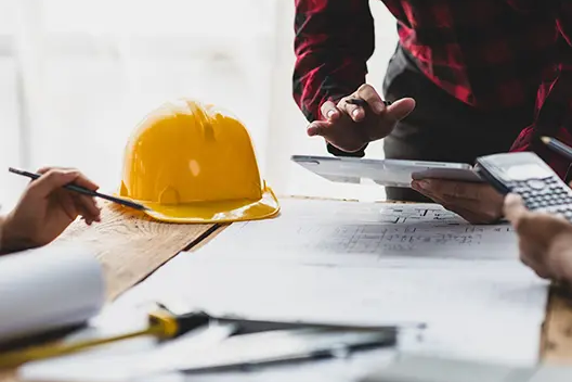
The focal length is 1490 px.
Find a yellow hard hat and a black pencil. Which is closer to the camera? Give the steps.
Yellow hard hat: at (195, 167), depth ≈ 207.6 cm
Black pencil: at (85, 191), depth ≈ 184.8 cm
Compare the depths: 184.8 < 207.6
Closer to the camera: black pencil
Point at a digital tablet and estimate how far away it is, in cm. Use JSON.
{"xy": [385, 170], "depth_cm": 190.2}
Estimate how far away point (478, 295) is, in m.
1.63
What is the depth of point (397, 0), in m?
2.32
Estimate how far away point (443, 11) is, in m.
2.24
